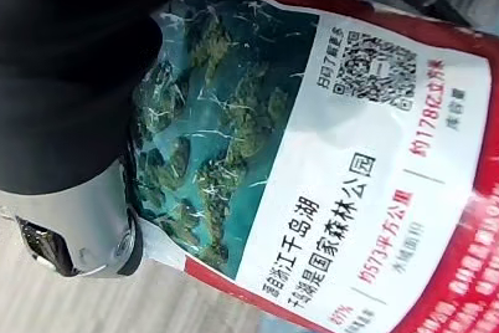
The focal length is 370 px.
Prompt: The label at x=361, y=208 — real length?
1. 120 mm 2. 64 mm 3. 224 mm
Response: 2

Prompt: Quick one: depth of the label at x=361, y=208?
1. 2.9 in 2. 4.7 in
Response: 1

